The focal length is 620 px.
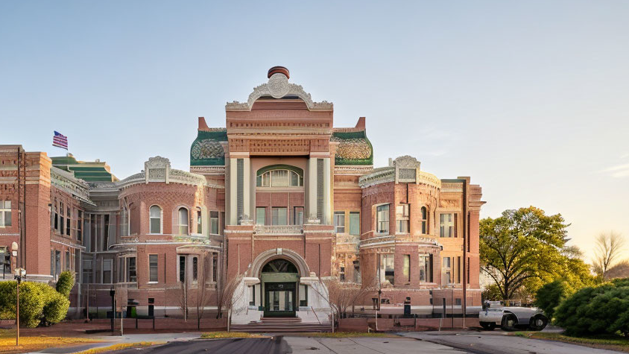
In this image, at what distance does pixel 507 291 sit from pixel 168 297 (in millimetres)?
34033

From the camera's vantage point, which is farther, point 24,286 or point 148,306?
point 148,306

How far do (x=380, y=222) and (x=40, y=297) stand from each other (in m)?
27.8

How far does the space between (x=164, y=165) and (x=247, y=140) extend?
7262 millimetres

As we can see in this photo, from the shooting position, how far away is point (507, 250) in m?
63.3

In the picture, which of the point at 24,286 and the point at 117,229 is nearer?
the point at 24,286

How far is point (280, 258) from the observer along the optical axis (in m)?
51.2

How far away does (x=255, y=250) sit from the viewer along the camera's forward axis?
166ft

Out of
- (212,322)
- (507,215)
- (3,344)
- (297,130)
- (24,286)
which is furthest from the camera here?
(507,215)

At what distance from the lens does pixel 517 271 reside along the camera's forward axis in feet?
216

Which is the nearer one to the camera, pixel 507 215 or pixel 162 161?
pixel 162 161

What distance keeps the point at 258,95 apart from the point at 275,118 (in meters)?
2.69

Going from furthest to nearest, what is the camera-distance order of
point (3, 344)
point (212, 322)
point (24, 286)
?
point (212, 322) > point (24, 286) > point (3, 344)

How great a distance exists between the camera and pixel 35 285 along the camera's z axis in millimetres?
37570

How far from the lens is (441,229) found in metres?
58.2

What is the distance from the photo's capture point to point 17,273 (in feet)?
98.9

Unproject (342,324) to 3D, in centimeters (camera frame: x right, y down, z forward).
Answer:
(198, 1050, 4422)

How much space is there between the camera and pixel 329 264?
50022 millimetres

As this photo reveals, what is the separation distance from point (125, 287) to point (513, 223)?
38.2 metres

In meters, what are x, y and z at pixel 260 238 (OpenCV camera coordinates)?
(-4.45, 5.09, 50.76)

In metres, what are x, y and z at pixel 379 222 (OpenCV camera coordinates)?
(5.58, 3.90, 53.36)

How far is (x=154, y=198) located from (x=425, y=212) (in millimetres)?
22912

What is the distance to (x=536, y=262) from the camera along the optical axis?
6068cm
